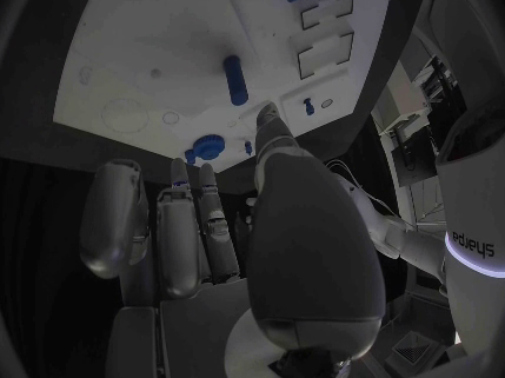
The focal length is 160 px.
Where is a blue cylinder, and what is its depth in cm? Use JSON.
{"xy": [232, 65], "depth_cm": 12.9}
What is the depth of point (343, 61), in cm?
14.2
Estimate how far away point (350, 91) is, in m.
0.230
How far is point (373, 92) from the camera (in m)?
0.242
